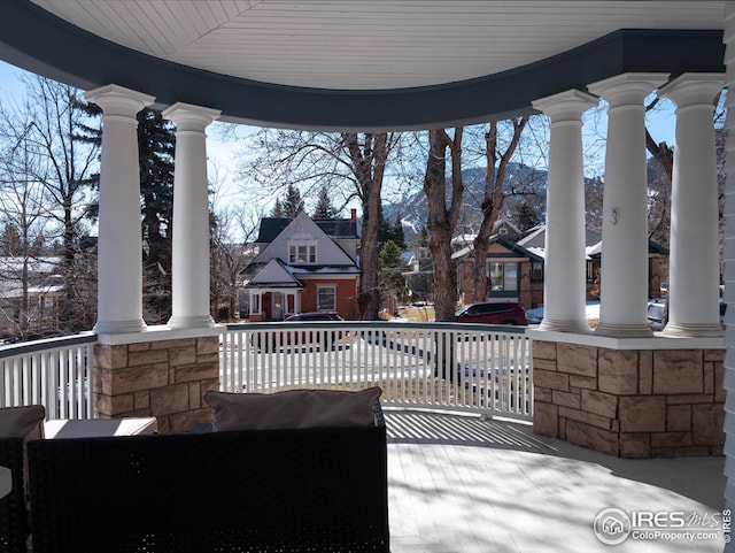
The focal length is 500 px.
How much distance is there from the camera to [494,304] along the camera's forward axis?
15305mm

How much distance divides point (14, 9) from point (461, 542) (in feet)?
14.4

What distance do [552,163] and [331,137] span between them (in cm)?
793

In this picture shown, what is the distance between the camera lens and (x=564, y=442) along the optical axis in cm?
432

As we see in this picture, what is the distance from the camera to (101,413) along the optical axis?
4.12 m

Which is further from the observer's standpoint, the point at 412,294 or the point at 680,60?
the point at 412,294

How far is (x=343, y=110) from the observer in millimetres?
5305

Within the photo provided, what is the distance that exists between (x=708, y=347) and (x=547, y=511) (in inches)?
79.9

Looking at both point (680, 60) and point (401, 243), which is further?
point (401, 243)

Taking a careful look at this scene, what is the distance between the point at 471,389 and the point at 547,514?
2.27 m

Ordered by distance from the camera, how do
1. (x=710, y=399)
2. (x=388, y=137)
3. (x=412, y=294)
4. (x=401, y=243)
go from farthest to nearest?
(x=401, y=243) > (x=412, y=294) > (x=388, y=137) > (x=710, y=399)

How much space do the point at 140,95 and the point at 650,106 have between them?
1041cm

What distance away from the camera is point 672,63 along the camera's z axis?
3984 mm

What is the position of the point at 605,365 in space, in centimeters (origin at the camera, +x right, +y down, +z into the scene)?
(191, 71, 401)

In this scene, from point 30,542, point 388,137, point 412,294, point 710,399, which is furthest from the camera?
point 412,294

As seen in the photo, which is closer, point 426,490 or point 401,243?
point 426,490

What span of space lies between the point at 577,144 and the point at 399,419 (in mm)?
3181

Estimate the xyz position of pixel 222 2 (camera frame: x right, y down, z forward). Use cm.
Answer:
(-100, -188, 344)

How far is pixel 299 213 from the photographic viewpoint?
20672mm

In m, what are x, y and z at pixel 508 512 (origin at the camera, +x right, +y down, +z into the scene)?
(0.86, 1.44, 3.04)

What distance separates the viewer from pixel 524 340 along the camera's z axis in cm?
501

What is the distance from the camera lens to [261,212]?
2247cm

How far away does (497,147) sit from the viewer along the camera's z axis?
1206 cm
